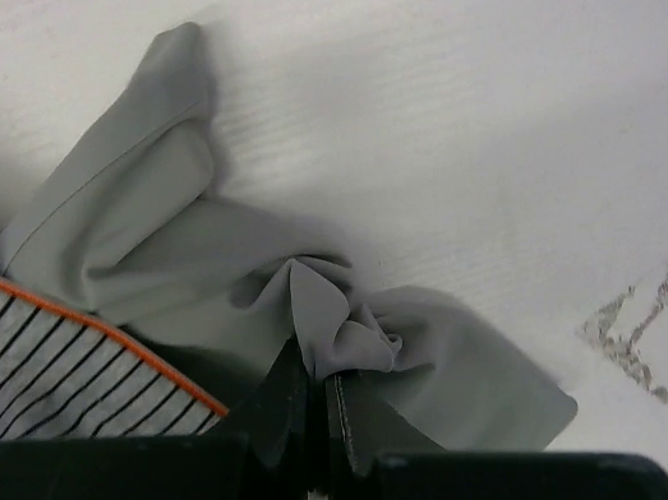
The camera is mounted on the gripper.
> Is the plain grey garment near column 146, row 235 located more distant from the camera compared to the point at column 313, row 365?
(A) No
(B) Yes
(B) Yes
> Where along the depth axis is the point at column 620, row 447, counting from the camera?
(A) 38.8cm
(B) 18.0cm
(B) 18.0cm
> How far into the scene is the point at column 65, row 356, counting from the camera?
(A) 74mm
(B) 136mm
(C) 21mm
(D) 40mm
(B) 136mm
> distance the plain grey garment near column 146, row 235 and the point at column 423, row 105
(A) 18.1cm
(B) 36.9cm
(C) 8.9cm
(C) 8.9cm
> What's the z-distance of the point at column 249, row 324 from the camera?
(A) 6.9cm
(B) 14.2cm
(B) 14.2cm
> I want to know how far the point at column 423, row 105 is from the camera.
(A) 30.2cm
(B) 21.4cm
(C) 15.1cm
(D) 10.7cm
(C) 15.1cm
